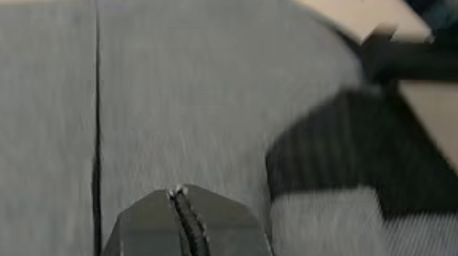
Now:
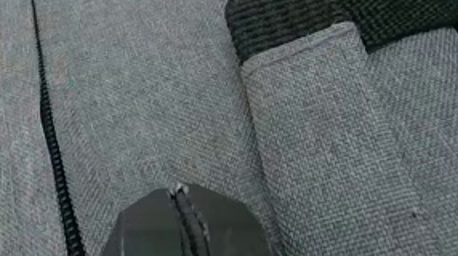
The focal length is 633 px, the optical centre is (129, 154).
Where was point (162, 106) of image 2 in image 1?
hidden
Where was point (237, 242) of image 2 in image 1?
on the gripper
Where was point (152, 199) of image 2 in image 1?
on the gripper
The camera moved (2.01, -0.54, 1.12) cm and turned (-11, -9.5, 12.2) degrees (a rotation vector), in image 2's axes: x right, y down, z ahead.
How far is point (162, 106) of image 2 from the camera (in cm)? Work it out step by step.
In image 1: hidden, so can't triangulate
Estimated depth ≈ 11.3 cm
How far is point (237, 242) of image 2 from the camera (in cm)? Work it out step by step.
In image 1: it moves with the camera, so can't triangulate
Estimated depth ≈ 7.0 cm
